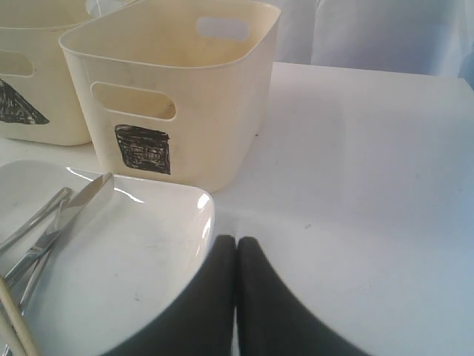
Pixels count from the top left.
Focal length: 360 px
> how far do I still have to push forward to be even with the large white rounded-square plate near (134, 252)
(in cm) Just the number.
17.3
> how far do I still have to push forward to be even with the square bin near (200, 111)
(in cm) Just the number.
21.0
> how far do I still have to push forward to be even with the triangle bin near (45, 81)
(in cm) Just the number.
28.7
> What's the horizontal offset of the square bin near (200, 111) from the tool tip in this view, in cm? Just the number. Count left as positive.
2.8
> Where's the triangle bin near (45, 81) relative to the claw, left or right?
left
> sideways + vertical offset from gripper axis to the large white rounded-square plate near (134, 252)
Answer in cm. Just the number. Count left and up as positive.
8.7, -11.5
